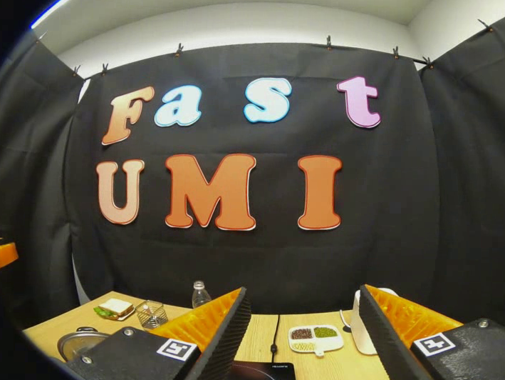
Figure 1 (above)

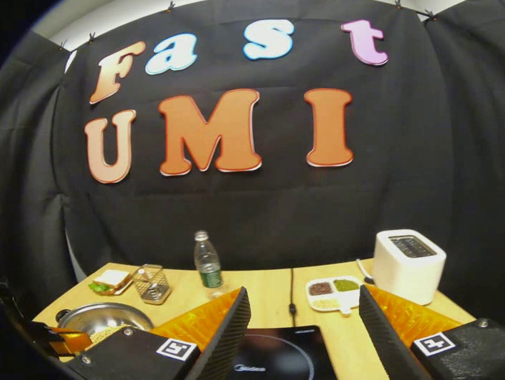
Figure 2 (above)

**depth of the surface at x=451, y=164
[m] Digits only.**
0.684

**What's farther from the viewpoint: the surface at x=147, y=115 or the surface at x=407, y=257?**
surface at x=147, y=115

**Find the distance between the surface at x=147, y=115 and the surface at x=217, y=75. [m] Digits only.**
0.311

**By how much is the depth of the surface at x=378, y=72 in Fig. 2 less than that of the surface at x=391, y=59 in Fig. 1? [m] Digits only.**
0.168

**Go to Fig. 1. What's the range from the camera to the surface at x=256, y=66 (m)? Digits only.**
0.918

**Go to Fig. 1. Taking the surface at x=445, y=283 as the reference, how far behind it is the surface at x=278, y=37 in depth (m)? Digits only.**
0.382

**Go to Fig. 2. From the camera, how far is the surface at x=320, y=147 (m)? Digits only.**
0.747

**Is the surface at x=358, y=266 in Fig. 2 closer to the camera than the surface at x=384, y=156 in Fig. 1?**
Yes

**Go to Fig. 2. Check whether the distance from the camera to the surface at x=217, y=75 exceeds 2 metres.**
No

